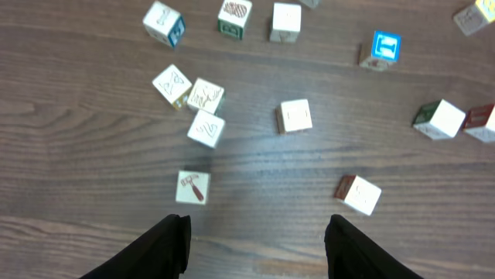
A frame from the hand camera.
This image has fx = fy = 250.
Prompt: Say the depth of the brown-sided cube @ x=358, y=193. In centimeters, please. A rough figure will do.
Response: 26 cm

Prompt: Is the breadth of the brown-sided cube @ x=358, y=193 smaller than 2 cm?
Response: no

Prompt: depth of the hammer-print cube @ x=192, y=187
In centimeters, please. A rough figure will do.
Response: 25 cm

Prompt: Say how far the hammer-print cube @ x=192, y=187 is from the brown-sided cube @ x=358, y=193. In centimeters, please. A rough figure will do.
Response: 17 cm

